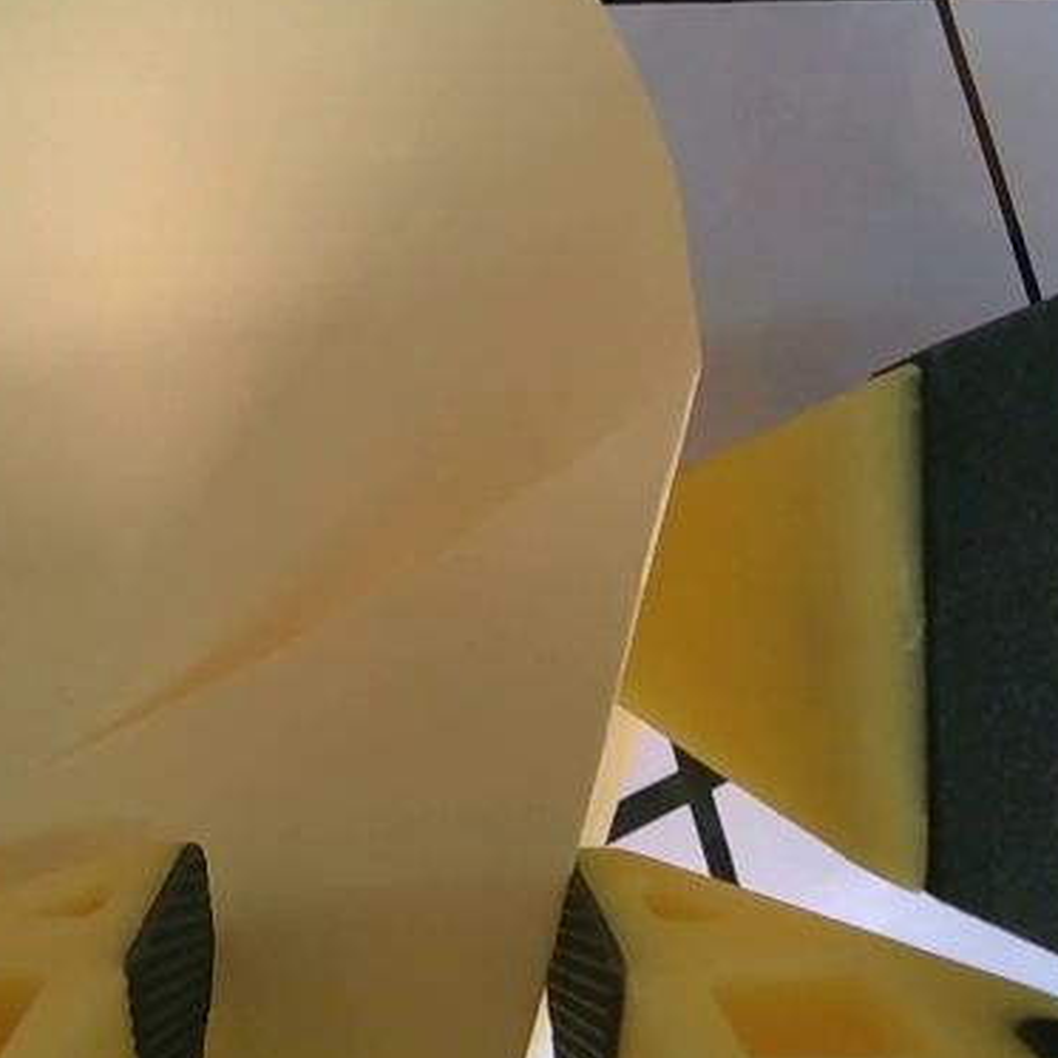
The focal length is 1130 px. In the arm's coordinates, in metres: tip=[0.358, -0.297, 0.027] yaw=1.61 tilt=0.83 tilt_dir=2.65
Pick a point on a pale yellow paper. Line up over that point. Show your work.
Pale yellow paper: at (199, 370)
Spot straight below the gripper: (327, 884)
Offset right in the picture: about -0.011 m
Offset up in the picture: about 0.049 m
Picture right, in the arm's axes = (cos(yaw), sin(yaw)) = (cos(1.61), sin(1.61)) = (-0.039, 0.999)
Picture up, in the arm's axes = (-sin(yaw), cos(yaw)) = (-0.999, -0.039)
Move = offset right * picture right + offset up * picture up = -0.011 * (-0.039, 0.999) + 0.049 * (-0.999, -0.039) = (-0.049, -0.013) m
Goal = tip + move = (0.358, -0.297) + (-0.049, -0.013) = (0.309, -0.310) m
Length of the move = sqrt((-0.049)^2 + (-0.013)^2) = 0.051 m
Lined up before the move (within 0.02 m)? 0.051 >= 0.02, so no
